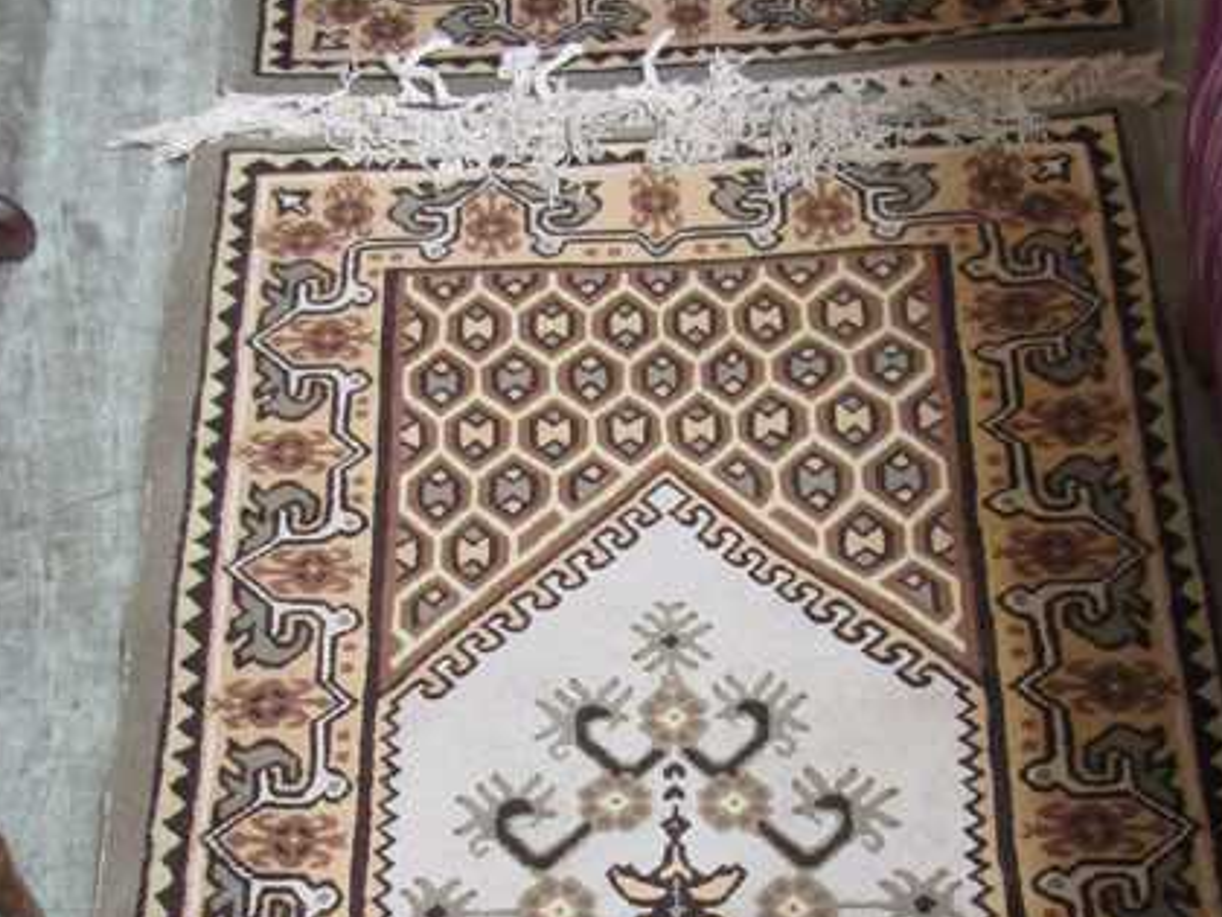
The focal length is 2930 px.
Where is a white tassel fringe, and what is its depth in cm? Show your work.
Location: (659, 109)
Edges: (123, 141), (1171, 88)
Apparent span = √((1171 - 123)² + (141 - 88)²) = 1049 px
Physical span ≈ 87.2 cm
Depth = focal length × physical span / apparent span = 2930 × 87.2 / 1049 = 243.6 cm
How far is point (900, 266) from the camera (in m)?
2.32
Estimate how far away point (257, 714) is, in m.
2.08
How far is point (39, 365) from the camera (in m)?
2.29
